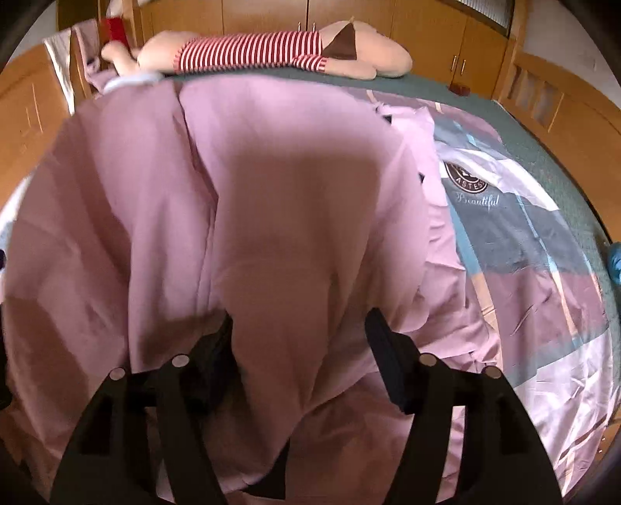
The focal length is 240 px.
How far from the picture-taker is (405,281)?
118mm

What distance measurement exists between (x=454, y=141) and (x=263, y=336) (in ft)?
1.656

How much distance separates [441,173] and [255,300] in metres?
0.337

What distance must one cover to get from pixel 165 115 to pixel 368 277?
0.530ft

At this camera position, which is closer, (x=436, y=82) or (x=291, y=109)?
(x=291, y=109)

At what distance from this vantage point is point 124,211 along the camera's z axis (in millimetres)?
105

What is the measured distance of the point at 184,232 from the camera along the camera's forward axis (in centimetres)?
10.6

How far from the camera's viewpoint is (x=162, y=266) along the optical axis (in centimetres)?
10.0

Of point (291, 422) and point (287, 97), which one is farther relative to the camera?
point (287, 97)

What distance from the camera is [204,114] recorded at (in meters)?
0.123

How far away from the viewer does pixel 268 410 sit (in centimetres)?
8.0

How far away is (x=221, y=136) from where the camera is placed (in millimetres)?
118

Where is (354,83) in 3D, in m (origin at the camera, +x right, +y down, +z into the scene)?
(0.141, -0.503, 0.567)

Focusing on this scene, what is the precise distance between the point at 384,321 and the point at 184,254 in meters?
0.096

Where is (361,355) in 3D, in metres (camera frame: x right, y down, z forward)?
(0.027, 0.049, 0.107)

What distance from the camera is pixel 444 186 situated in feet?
0.947

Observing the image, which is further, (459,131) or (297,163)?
(459,131)

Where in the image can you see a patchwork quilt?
[524,241]
